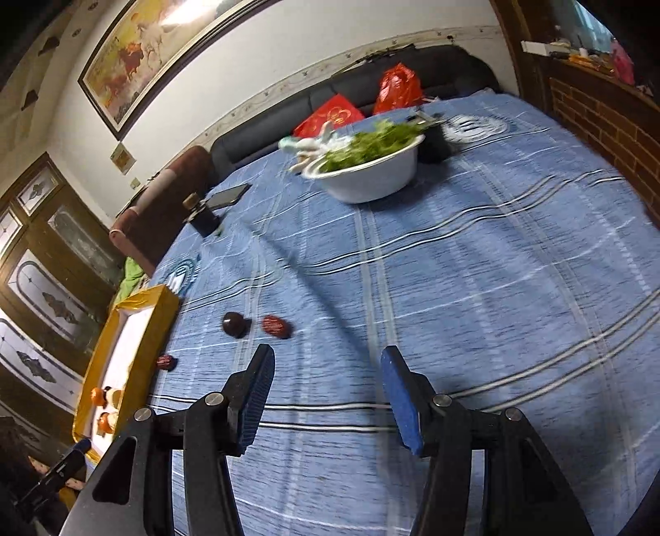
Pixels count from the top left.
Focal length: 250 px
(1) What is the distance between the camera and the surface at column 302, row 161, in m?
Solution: 0.445
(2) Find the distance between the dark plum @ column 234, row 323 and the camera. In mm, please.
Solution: 248
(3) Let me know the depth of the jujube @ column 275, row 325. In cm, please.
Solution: 22.3
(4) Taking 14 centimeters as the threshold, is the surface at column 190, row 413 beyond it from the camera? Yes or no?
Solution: No
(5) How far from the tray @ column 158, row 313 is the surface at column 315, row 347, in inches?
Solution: 10.6
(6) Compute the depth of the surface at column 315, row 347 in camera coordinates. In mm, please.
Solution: 202
